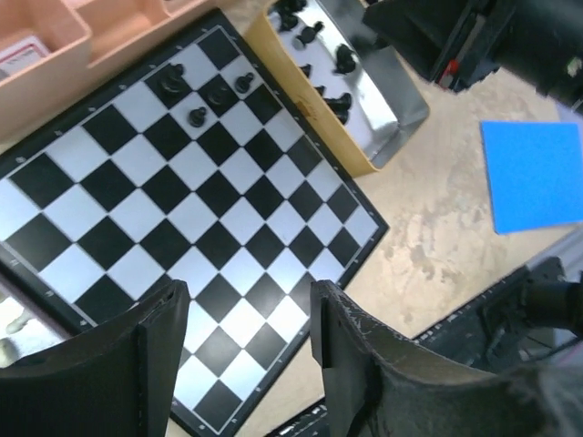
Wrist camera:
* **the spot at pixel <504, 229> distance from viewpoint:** 56.2 centimeters
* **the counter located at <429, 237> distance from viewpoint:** 49.0 centimeters
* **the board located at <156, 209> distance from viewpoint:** 31.2 centimeters
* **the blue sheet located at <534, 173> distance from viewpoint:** 60.5 centimeters
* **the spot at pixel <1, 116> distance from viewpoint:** 23.7 centimeters
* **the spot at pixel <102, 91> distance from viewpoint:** 30.0 centimeters
